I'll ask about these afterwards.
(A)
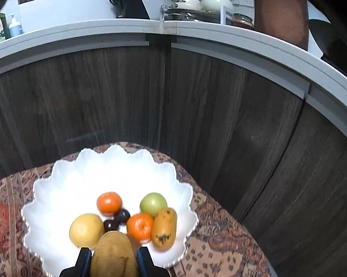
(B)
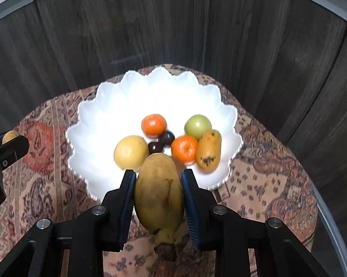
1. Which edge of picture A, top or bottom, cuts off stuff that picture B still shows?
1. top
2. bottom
2
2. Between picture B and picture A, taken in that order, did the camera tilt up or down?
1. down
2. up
2
